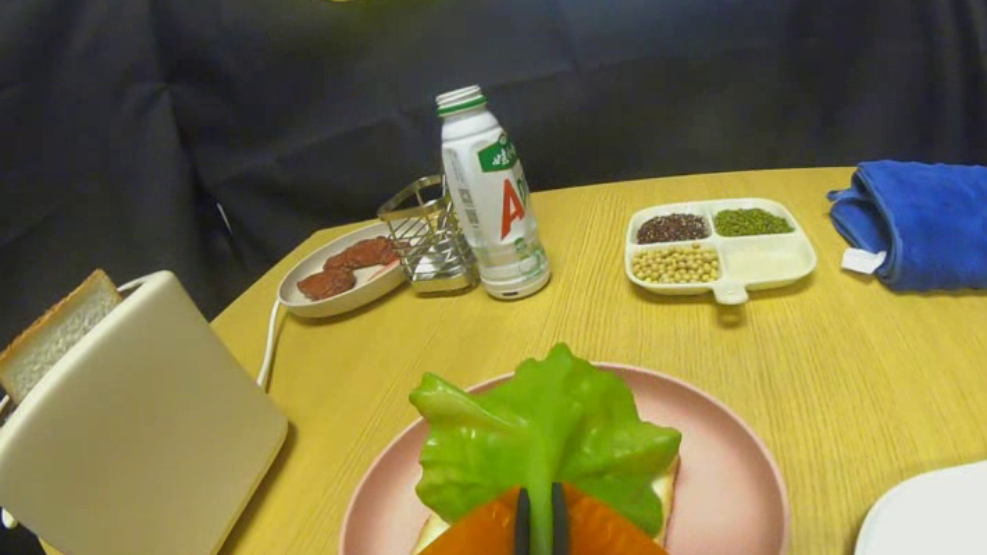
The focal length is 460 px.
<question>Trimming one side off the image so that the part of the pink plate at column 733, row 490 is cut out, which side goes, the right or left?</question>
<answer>right</answer>
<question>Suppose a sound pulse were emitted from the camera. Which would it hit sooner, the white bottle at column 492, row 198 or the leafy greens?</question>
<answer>the leafy greens</answer>
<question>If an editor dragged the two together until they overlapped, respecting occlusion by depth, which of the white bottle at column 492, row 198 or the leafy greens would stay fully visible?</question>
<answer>the leafy greens</answer>
